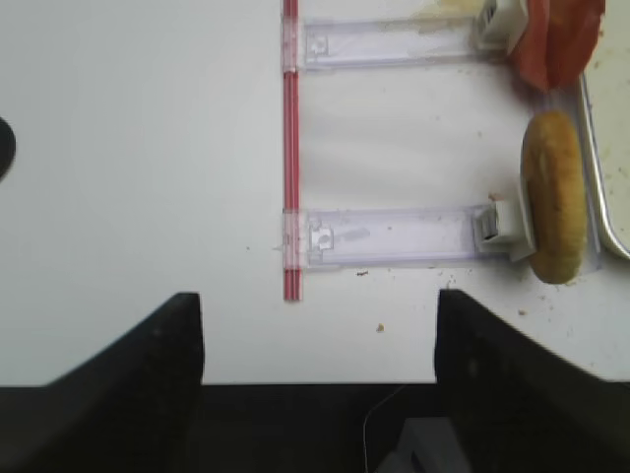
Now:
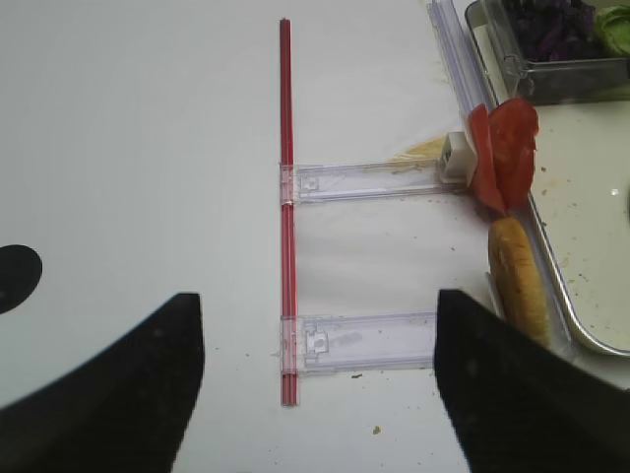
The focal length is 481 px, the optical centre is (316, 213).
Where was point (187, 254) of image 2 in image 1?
[175, 132]
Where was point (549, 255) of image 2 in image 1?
[592, 147]
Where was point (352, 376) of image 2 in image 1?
[358, 274]
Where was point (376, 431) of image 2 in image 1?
[379, 328]
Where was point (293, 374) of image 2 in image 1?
[296, 270]
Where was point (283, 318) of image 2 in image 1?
[286, 212]
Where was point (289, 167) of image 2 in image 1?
[293, 20]
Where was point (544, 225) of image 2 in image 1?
[591, 107]
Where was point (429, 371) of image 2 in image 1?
[440, 270]
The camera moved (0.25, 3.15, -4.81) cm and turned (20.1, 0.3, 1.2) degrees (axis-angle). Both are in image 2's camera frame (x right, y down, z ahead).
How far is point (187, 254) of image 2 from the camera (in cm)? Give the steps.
Same point in image 1: (175, 132)
Lens distortion: small
Without the rotation = (175, 132) rotated by (-20.1, -0.3, -1.2) degrees = (172, 306)
Disparity in y = 306 - 254 = 52 px
Pixels from centre = 306 - 213 = 93 px
Depth = (focal length * move down - pixels from centre * move ahead) / disparity = (481 * 3.15 - 93 * (-4.81)) / 52 = (1515.15 - (-447.33)) / 52 = 1962.48 / 52 = 37.7 cm
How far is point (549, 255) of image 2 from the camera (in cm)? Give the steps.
Same point in image 1: (592, 147)
Lens distortion: small
Without the rotation = (592, 147) rotated by (-20.1, -0.3, -1.2) degrees = (592, 312)
Disparity in y = 312 - 255 = 57 px
Pixels from centre = 312 - 213 = 99 px
Depth = (focal length * move down - pixels from centre * move ahead) / disparity = (481 * 3.15 - 99 * (-4.81)) / 57 = (1515.15 - (-476.19)) / 57 = 1991.34 / 57 = 34.9 cm
